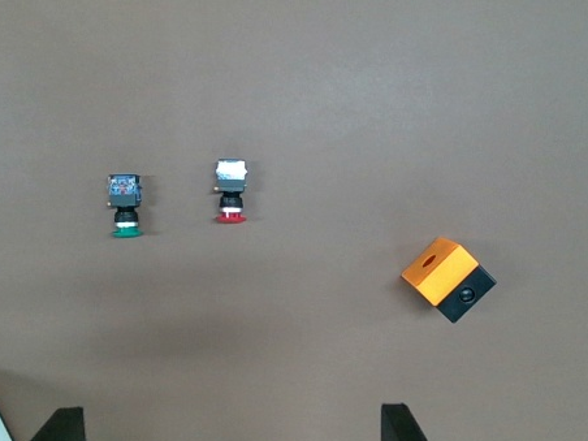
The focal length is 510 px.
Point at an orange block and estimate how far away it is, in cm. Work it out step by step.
Position in the image: (444, 264)
Edge pixels: (418, 290), (462, 247)
Apparent span = sqrt((462 - 418)**2 + (290 - 247)**2) = 62 px
Real span ~ 7.1 cm
Distance from the camera = focal length * real span / apparent span = 510 * 7.1 / 62 = 58.4 cm
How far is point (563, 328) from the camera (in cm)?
66.9
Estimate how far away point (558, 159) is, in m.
0.640
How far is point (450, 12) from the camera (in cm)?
62.0
